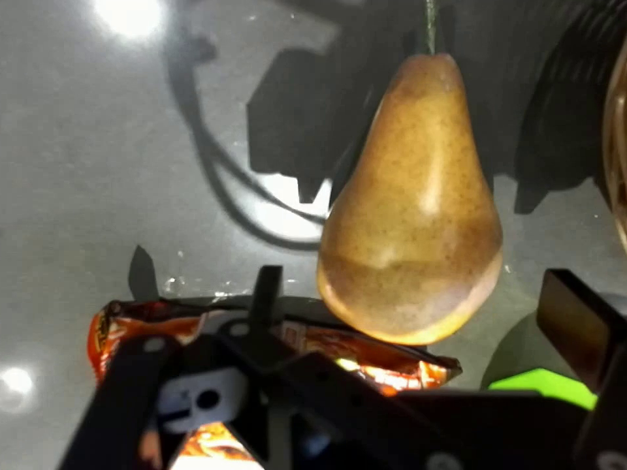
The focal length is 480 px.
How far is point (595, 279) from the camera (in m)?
0.23
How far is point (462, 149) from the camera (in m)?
0.16
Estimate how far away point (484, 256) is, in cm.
16.7
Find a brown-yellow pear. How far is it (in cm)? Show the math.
Location: (413, 196)
Edges: (371, 336), (470, 124)
Size in the image = √((470 − 371)² + (336 − 124)²) = 234 px
Actual size ≈ 8.3 cm
Distance = focal length × actual size / size in the image = 480 × 8.3 / 234 = 17.0 cm
